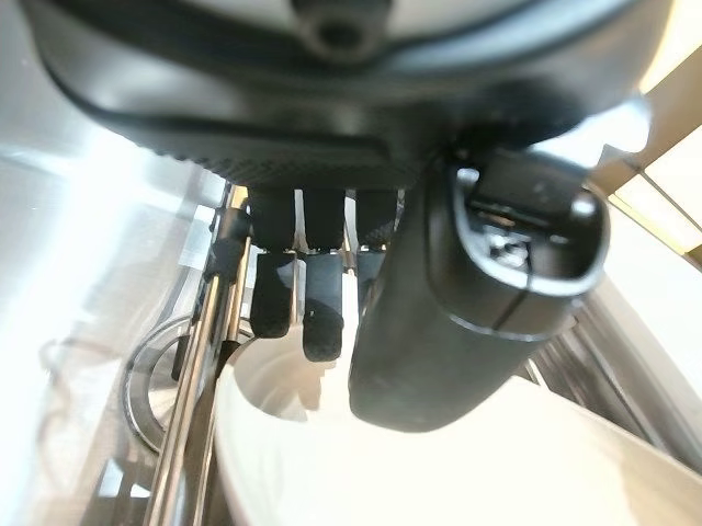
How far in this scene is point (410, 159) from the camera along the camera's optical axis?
0.192 feet

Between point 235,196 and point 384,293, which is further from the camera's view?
point 235,196

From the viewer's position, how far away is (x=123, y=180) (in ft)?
1.215

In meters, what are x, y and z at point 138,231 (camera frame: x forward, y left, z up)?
(0.371, 0.252, 0.052)

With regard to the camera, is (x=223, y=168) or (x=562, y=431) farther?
(x=562, y=431)

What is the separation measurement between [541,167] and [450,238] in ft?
0.055

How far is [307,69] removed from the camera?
4.4 cm

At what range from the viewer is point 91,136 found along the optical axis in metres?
0.331

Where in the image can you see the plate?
[440, 470]

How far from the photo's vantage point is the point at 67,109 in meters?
0.307

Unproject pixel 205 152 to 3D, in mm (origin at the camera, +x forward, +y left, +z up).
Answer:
(61, 30, 23)

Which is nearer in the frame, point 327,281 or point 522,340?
point 522,340

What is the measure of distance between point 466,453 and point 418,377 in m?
0.118

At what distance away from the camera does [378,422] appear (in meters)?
0.084

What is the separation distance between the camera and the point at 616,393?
0.204 m

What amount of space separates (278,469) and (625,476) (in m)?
0.168

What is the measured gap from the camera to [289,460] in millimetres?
123

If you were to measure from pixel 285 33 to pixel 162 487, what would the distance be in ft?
0.327
